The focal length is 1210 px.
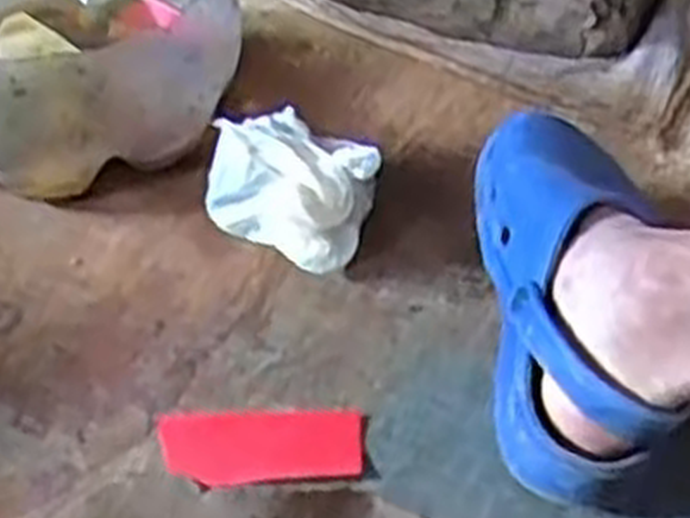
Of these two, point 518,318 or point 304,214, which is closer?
point 518,318

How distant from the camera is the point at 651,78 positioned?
0.920 metres

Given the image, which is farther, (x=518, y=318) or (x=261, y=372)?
(x=261, y=372)

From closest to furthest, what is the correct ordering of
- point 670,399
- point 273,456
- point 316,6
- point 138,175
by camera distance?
point 670,399 → point 273,456 → point 138,175 → point 316,6

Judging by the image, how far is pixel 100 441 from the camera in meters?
0.689

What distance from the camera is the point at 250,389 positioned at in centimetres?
71.3

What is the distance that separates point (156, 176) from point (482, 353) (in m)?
0.268

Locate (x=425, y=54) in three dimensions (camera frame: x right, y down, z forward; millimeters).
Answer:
(64, -163, 954)

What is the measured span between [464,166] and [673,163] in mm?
148

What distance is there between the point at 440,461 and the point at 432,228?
0.180 metres

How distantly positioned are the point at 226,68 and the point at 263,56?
0.287 ft

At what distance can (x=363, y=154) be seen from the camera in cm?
74.6

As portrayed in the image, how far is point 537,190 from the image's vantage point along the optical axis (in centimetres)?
71.1

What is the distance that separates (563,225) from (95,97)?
30.4 cm

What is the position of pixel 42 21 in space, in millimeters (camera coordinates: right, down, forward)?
(-239, -188, 955)

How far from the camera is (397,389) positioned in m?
0.707

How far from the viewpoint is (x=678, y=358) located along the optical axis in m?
0.585

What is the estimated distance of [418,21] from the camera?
3.194 feet

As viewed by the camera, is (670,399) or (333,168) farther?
(333,168)

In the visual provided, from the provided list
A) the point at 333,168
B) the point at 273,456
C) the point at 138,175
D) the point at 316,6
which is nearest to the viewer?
the point at 273,456

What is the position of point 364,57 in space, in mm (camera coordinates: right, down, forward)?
(16, -160, 956)

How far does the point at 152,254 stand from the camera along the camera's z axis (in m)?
0.790

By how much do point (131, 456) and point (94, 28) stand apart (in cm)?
39.1
